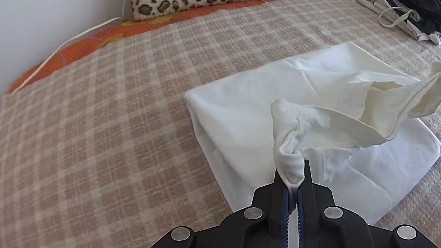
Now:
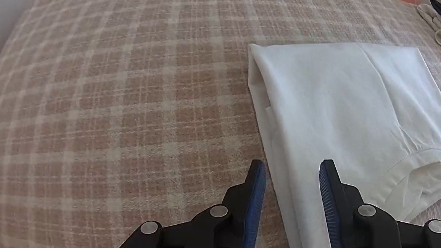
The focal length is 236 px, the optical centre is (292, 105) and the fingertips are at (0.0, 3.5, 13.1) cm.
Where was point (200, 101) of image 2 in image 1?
[160, 166]
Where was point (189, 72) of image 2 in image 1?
[144, 142]
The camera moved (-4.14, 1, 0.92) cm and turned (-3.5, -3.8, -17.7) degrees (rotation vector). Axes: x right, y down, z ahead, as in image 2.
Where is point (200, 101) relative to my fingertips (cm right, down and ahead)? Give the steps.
In image 1: (160, 166)
Lens distortion: too large to triangulate
Estimated depth ≈ 18.8 cm
Right of the camera ≈ -7.8 cm
Down from the camera ≈ -0.4 cm
Offset = (right, down, depth) - fingertips = (-7.8, -0.4, 18.8) - (0.0, 3.5, 13.1) = (-7.8, -3.9, 5.7) cm
Would the fingertips close on that exact spot? no
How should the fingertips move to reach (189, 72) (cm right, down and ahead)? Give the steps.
In image 1: (144, 142)
Lens distortion: too large to triangulate
Estimated depth ≈ 20.1 cm
Right of the camera ≈ -9.6 cm
Down from the camera ≈ -3.1 cm
Offset = (right, down, depth) - fingertips = (-9.6, -3.1, 20.1) - (0.0, 3.5, 13.1) = (-9.6, -6.6, 7.0) cm
Would the fingertips close on that exact spot? no
